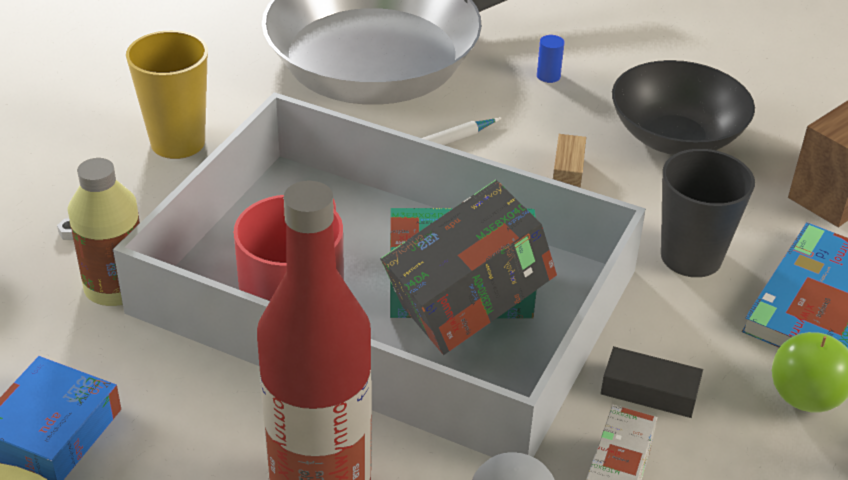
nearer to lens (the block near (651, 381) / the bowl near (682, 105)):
The block
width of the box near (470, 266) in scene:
5.0 inches
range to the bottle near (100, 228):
42.8 inches
